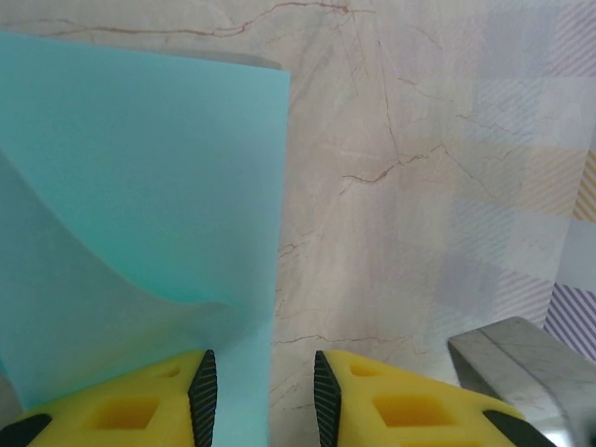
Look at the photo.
> What planar nudge makes the fingers point straight at the teal paper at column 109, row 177 in centimeters? Answer in a sentence.
Shift 2.7 centimetres left and 4.8 centimetres up.
> What's the depth to the teal paper in centimeters? Answer in a sentence.
It's roughly 6.9 centimetres from the lens.
